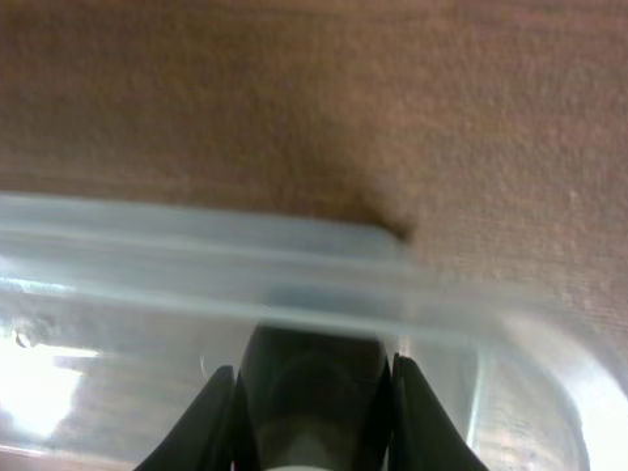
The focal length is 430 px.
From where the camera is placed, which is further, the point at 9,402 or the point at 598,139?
the point at 9,402

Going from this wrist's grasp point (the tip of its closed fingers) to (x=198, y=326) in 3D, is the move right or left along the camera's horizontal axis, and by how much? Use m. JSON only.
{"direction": "left", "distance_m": 0.038}

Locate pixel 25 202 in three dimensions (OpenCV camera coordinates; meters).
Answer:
(-0.111, -0.013, 0.155)

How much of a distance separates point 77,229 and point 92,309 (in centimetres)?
3.2

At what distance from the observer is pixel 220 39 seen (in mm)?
139

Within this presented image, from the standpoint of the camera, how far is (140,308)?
0.160m

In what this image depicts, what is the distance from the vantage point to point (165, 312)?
15.9 centimetres

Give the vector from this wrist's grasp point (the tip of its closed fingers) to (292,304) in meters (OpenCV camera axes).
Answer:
(-0.002, -0.010, 0.060)

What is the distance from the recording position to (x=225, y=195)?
14.9 cm

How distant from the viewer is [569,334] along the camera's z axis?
15.1cm

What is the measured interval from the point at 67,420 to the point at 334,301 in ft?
0.418

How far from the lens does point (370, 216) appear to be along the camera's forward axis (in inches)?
5.80

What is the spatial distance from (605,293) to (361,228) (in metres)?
0.084

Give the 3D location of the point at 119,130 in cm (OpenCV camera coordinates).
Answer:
(-6.9, -3.8, 14.7)

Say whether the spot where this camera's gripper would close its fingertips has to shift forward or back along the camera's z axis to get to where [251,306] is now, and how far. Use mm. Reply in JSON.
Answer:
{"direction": "forward", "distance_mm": 61}

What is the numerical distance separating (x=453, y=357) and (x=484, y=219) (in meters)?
0.051

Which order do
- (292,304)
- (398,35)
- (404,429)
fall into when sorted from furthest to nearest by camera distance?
1. (292,304)
2. (398,35)
3. (404,429)

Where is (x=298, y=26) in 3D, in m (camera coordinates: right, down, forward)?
(-0.005, -0.067, 0.136)

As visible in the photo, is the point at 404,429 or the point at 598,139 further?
the point at 598,139

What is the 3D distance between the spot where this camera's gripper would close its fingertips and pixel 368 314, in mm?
65

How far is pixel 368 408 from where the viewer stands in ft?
0.249

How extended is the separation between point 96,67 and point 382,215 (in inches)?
4.42

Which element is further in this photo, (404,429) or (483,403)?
(483,403)

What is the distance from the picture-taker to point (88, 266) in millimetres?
158

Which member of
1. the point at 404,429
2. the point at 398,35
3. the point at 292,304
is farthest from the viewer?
the point at 292,304

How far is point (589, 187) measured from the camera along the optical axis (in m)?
0.141
